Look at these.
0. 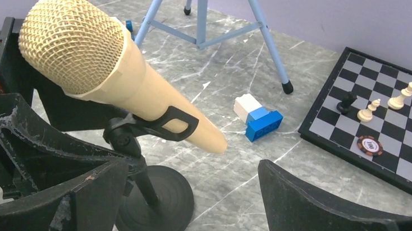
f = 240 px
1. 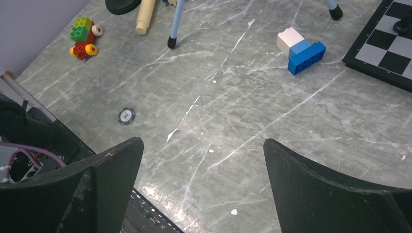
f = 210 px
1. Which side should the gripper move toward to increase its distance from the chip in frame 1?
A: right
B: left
A: right
